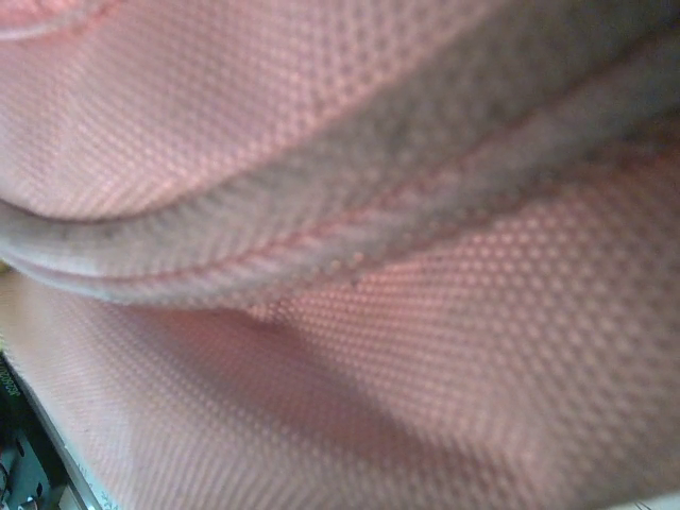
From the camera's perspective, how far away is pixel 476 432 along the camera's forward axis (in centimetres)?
6.5

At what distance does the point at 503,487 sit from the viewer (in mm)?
56

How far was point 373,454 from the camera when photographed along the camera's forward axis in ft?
0.209

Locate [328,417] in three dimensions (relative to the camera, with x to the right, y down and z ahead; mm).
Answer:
(-2, 28, 71)

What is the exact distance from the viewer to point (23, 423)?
285 mm

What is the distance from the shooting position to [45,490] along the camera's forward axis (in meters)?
0.267

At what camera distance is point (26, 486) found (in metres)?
0.284

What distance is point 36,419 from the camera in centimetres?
28.6

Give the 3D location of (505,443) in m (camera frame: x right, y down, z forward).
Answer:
(0.025, 0.029, 0.062)

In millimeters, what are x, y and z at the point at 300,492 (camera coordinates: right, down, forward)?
(-6, 34, 60)

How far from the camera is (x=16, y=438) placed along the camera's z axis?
28.9 cm

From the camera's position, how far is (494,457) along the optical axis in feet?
0.198

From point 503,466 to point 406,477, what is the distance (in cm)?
1.4
